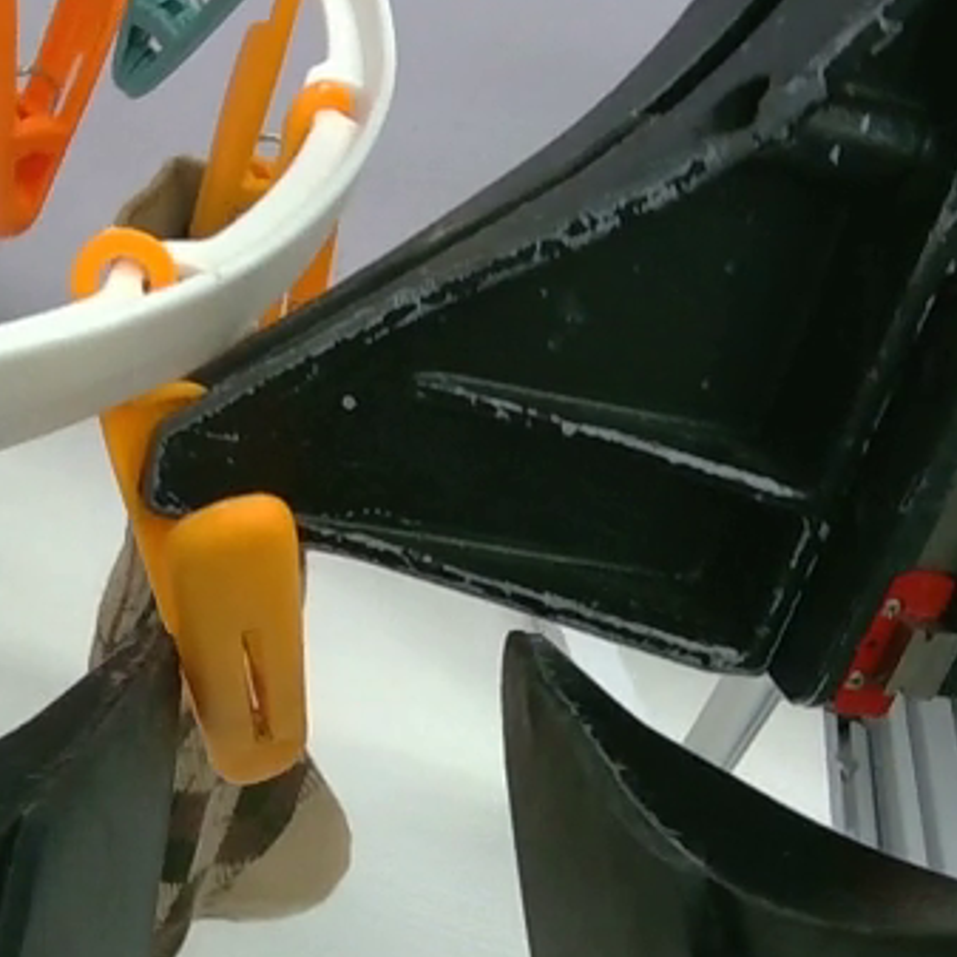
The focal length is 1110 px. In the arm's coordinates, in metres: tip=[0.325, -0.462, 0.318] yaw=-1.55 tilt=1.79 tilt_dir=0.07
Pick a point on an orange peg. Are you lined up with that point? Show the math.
Orange peg: pixel (231, 648)
Where the gripper would land, going straight down: (336, 664)
Gap right in the image ≈ -0.015 m
Gap up in the image ≈ -0.014 m
Image right, in the arm's axes = (cos(yaw), sin(yaw)) = (cos(-1.55), sin(-1.55)) = (0.021, -1.000)
Image up, in the arm's axes = (-sin(yaw), cos(yaw)) = (1.000, 0.021)
Move = gap right · image right + gap up · image up = -0.015 · (0.021, -1.000) + (-0.014) · (1.000, 0.021) = (-0.014, 0.015) m
New position = tip + move = (0.325, -0.462) + (-0.014, 0.015) = (0.311, -0.447) m
Length of the move = √((-0.014)² + 0.015²) = 0.021 m
Lined up (within 0.02 m)? 0.021 ≥ 0.02, so no
